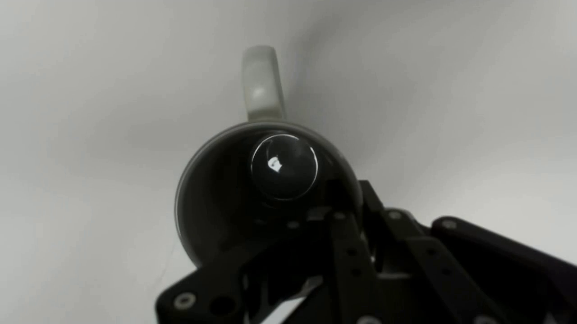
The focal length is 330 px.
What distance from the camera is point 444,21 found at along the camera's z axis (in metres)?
0.258

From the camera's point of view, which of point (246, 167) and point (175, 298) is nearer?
point (175, 298)

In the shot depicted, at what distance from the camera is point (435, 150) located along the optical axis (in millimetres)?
265

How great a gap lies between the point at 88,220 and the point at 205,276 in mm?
227

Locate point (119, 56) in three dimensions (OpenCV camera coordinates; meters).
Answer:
(-0.135, -0.085, 0.262)

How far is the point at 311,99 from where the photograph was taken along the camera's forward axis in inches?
10.35

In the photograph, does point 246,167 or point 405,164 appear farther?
point 405,164

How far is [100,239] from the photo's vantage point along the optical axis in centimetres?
27.2

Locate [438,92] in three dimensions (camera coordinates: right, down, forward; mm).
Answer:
(117, -56, 262)

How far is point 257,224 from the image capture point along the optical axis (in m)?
0.216

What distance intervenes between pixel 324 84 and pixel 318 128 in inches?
1.36

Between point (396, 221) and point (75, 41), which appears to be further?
point (75, 41)

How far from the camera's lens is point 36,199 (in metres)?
0.270

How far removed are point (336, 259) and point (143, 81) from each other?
0.762 ft

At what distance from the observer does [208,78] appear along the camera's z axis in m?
0.262

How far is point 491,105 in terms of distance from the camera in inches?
10.30

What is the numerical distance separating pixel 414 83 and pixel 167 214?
0.737ft
